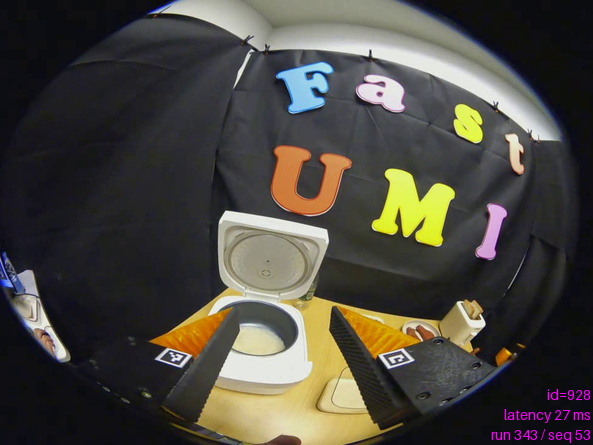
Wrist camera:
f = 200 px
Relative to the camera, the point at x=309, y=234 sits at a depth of 38 centimeters.
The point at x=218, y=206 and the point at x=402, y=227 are 79 centimeters apart.
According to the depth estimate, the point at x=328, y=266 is 78 centimeters from the camera.
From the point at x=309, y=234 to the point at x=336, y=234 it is 41 centimeters.
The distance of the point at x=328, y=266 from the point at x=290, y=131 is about 64 centimeters.
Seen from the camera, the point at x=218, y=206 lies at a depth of 83 centimeters.
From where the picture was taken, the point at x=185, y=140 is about 61 centimeters away.
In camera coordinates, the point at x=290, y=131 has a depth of 72 centimeters.
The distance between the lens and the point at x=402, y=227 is 71 centimeters.
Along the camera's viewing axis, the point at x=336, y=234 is 77 centimeters out.
